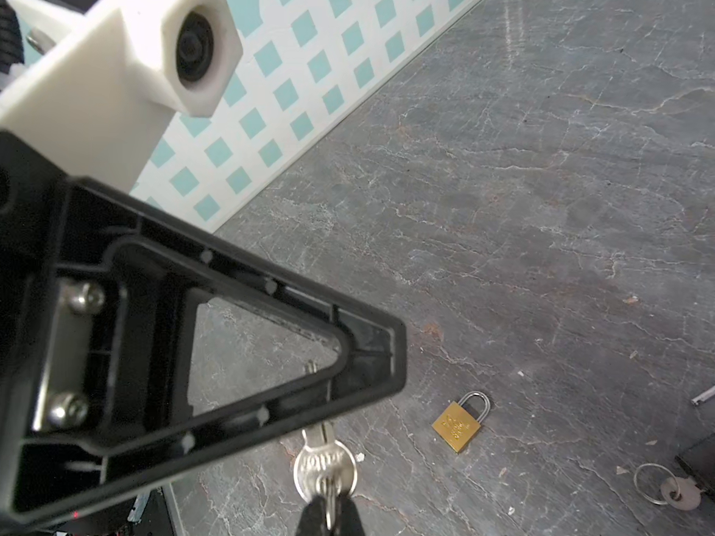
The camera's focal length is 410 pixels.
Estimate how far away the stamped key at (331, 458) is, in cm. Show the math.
True span ≈ 1.5 cm
Opposite edges: (293, 466), (353, 454)
Span in pixels = √((353 − 293)² + (466 − 454)²) = 61 px
Distance = focal length × true span / span in pixels = 410 × 1.5 / 61 = 10.1 cm
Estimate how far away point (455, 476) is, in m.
0.280
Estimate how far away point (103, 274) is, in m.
0.087
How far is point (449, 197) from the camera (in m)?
0.404
